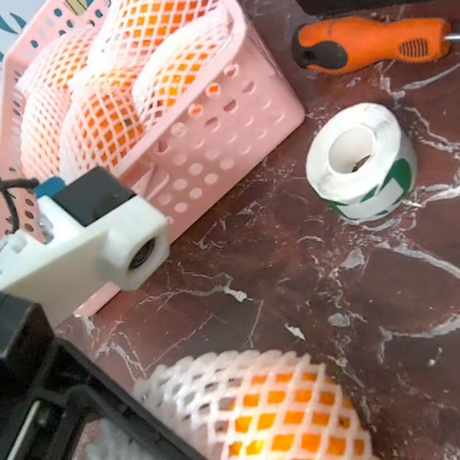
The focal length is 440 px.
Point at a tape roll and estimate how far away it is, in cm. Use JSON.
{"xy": [361, 160], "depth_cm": 23.3}
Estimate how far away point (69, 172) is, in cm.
33.0
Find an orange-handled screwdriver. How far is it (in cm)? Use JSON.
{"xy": [371, 43], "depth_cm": 25.7}
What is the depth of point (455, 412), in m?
0.186
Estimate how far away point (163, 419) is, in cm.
16.8
